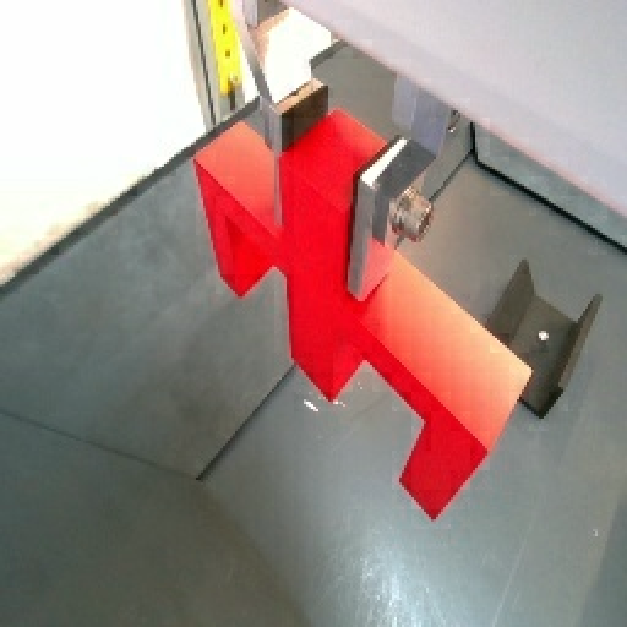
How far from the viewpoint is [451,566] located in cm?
34.1

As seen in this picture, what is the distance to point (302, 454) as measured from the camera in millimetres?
393

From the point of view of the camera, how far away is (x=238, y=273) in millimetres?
229

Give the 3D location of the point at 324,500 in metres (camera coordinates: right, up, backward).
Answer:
(0.018, -0.134, -0.371)

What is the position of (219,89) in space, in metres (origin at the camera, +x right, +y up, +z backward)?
(-0.101, 0.199, -0.446)

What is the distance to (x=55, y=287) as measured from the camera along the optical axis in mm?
323

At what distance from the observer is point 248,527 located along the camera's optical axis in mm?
360

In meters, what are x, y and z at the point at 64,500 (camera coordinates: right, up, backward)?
(-0.173, -0.099, -0.272)

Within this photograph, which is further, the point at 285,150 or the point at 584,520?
the point at 584,520

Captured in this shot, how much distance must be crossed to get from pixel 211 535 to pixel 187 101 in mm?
354

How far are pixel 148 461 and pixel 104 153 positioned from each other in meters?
0.244

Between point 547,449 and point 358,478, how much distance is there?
0.647 feet

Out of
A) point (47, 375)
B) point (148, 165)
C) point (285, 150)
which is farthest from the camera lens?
point (148, 165)

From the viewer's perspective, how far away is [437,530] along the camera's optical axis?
1.168ft

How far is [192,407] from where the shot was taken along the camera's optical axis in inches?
14.75

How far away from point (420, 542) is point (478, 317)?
22.5 centimetres

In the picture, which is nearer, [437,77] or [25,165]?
[437,77]

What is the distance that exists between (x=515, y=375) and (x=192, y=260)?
314 millimetres

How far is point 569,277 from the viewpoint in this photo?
19.71 inches

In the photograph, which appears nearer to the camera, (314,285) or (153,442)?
(314,285)

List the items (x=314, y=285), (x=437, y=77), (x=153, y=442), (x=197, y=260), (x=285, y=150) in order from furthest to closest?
(x=197, y=260), (x=153, y=442), (x=314, y=285), (x=285, y=150), (x=437, y=77)

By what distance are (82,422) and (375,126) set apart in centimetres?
40.5

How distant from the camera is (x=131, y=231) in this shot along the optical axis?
0.355m
